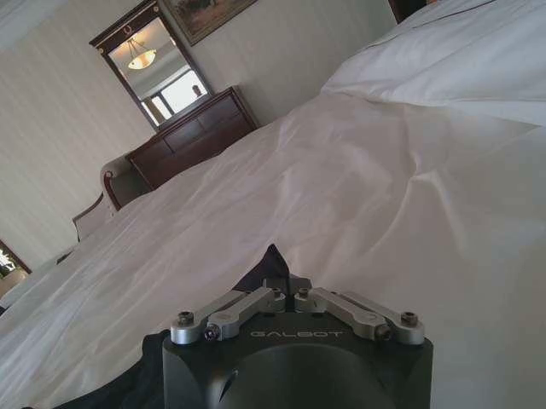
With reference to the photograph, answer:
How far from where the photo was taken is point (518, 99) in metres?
0.307

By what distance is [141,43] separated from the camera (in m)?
3.021

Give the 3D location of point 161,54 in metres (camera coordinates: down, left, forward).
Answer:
(-1.412, 0.995, 3.065)

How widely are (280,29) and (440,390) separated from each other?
3324mm

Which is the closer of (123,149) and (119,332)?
(119,332)

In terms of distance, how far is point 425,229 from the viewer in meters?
0.240

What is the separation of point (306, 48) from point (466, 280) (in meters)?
3.254

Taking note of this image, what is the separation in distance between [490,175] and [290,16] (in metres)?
3.196

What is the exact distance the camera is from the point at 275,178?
603mm

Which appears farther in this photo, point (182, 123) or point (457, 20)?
point (182, 123)

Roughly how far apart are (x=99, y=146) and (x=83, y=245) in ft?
8.464

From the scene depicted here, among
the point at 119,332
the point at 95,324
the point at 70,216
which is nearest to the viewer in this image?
the point at 119,332

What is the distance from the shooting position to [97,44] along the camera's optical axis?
2993mm

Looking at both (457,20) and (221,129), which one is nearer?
(457,20)

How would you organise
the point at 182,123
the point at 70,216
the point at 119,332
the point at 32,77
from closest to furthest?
1. the point at 119,332
2. the point at 182,123
3. the point at 32,77
4. the point at 70,216

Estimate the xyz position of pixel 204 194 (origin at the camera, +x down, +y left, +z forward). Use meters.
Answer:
(-0.032, 0.163, 0.837)

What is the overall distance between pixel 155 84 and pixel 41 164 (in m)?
1.505

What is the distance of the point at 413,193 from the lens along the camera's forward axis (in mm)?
286

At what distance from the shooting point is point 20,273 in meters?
4.790

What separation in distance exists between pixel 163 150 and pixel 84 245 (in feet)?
6.299

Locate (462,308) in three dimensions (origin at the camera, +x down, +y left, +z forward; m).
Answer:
(0.055, -0.105, 0.180)

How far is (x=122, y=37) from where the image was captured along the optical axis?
2989 mm

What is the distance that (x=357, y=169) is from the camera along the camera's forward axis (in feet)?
1.456
